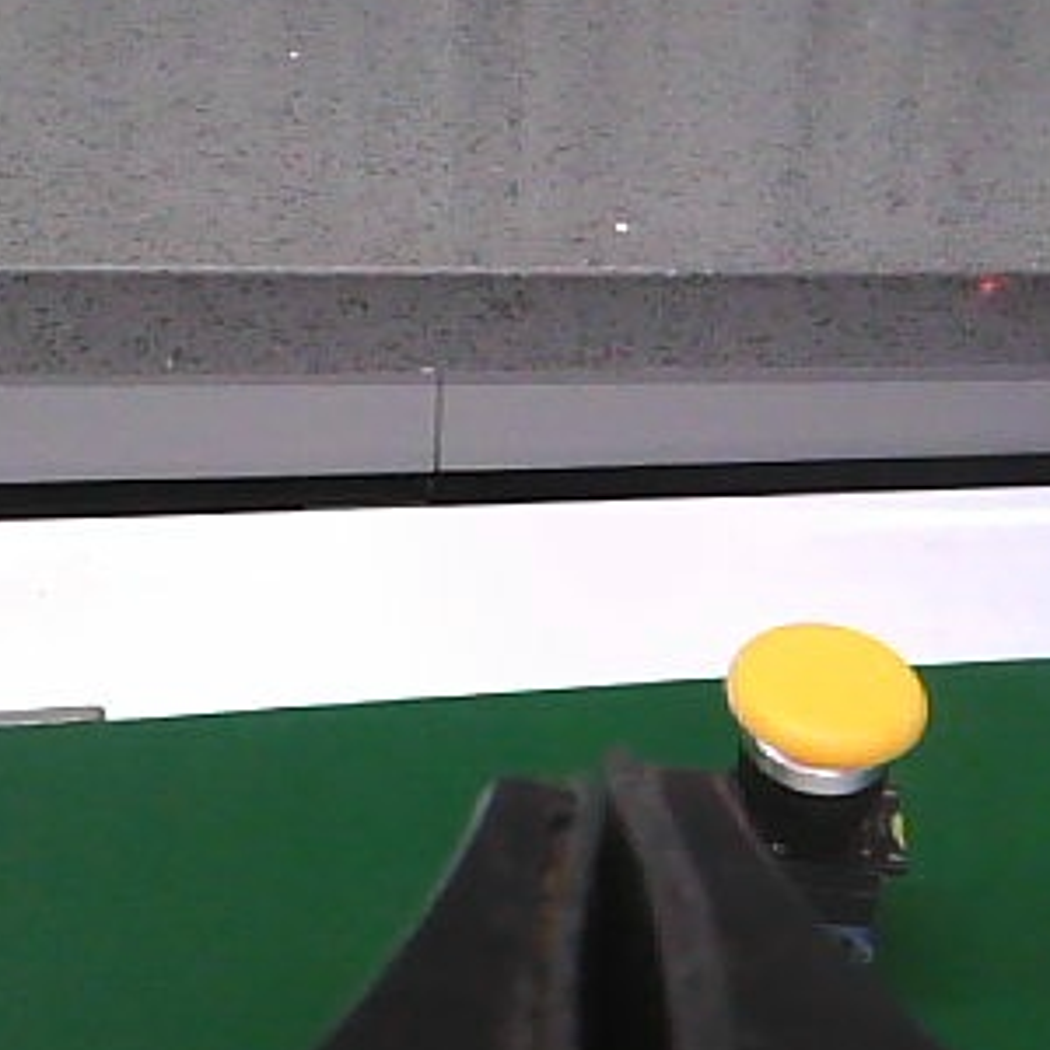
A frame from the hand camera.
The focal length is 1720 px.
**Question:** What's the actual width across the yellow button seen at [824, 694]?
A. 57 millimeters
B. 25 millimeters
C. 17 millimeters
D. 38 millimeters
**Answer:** D.

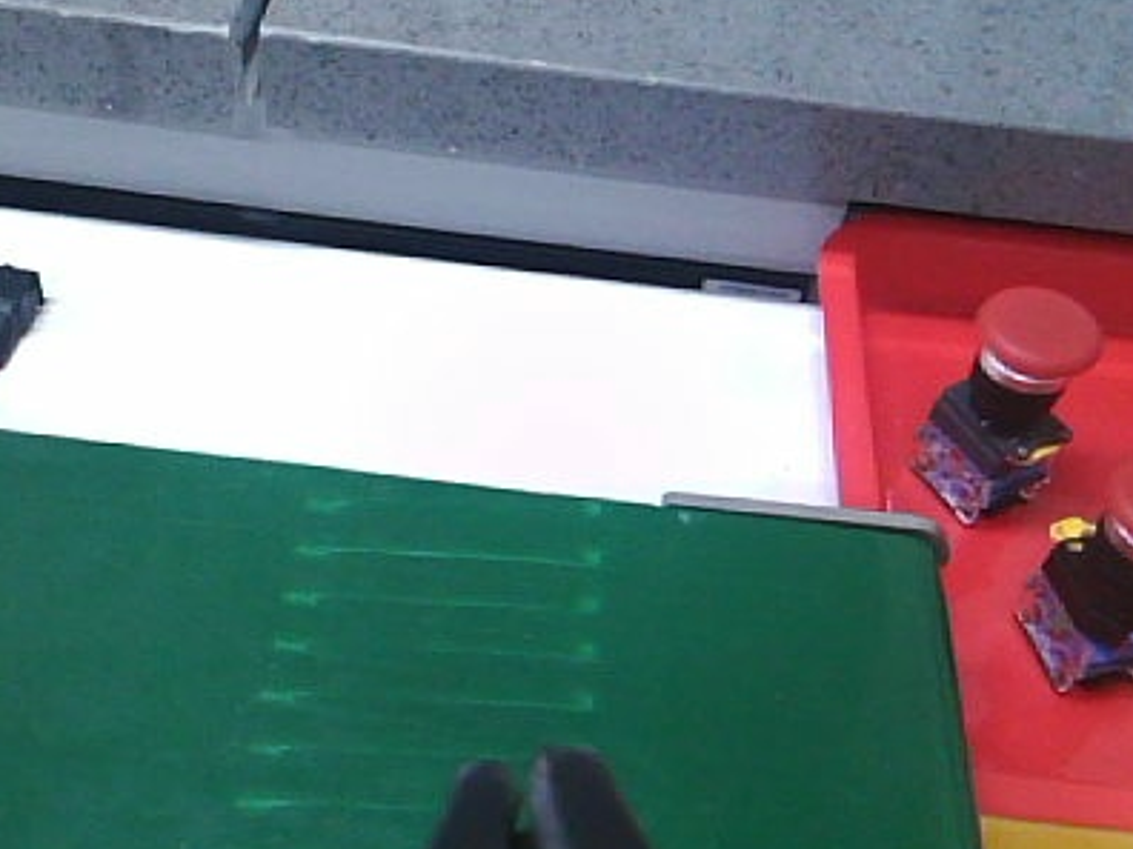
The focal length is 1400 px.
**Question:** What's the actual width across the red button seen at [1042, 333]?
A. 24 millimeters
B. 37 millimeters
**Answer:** B.

